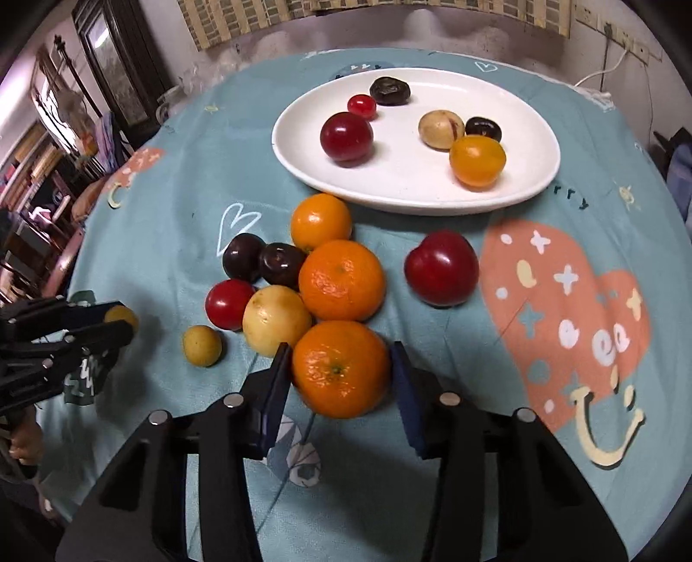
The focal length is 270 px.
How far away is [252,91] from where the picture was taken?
35.7 centimetres

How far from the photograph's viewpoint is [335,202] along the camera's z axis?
0.492 ft

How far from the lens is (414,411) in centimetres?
7.6

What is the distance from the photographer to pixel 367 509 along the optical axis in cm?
9.5

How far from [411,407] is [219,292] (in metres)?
0.119

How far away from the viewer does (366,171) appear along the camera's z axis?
193mm

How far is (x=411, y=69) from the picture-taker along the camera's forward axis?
24.1 centimetres

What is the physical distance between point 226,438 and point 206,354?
0.093 metres

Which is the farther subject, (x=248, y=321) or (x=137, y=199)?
(x=137, y=199)

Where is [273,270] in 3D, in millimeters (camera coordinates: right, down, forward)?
(-38, -7, 145)

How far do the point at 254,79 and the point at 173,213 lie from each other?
373 mm

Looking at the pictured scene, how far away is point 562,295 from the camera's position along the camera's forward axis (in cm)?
12.1

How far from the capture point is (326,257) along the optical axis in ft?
0.432

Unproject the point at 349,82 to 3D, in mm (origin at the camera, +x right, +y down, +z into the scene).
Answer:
(8, -236, 249)

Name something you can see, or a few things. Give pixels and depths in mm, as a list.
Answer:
- red tomato (228, 303): 141 mm
- pale yellow fruit (277, 319): 122 mm
- white oval plate (532, 173): 148 mm
- small yellow fruit (202, 346): 137 mm
- large orange (342, 368): 100 mm
- red plum (441, 268): 120 mm

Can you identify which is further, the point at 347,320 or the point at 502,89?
the point at 502,89

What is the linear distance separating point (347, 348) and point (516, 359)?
0.092 m
